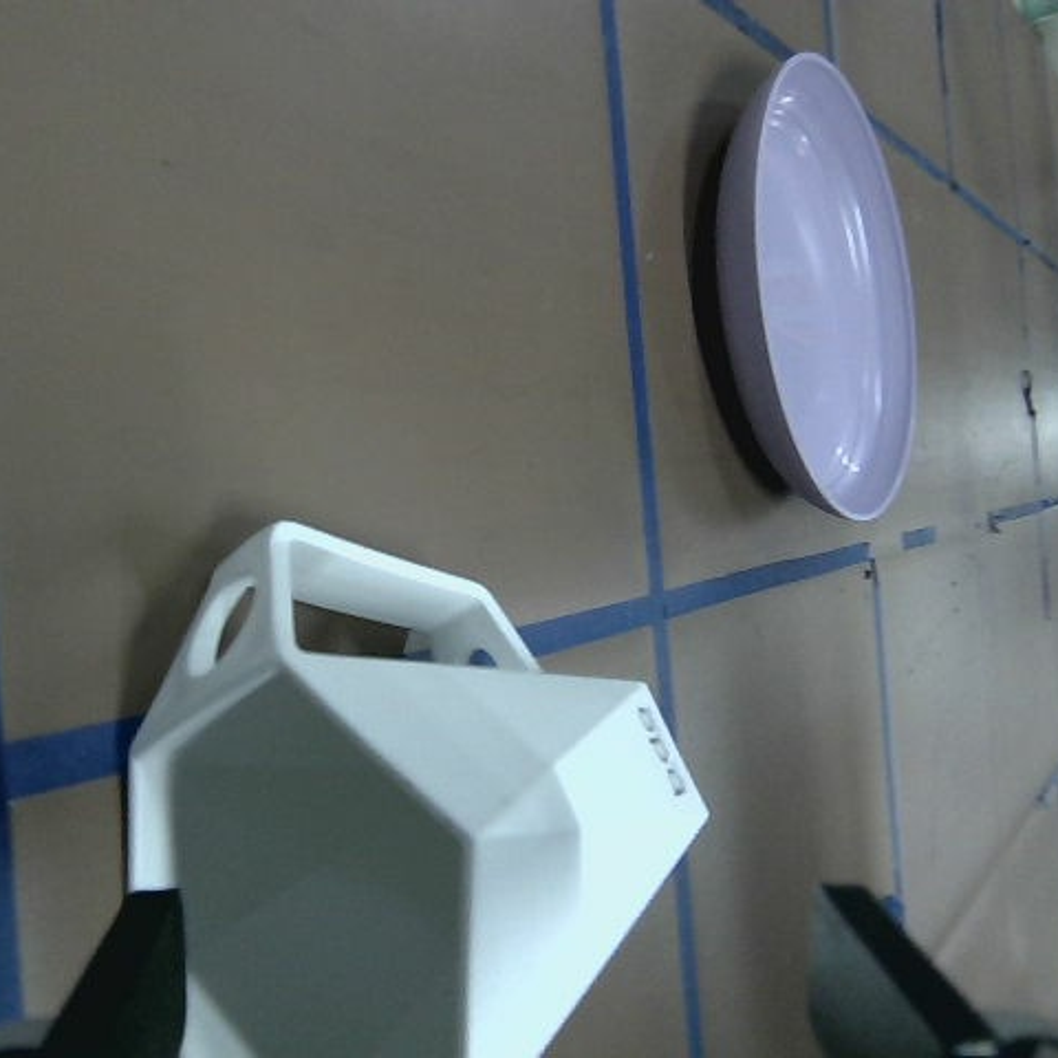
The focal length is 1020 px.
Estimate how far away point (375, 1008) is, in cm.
15.0
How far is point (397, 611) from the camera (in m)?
0.234
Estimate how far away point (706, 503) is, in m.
0.383
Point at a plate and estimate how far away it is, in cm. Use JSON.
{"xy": [810, 247], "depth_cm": 46.3}
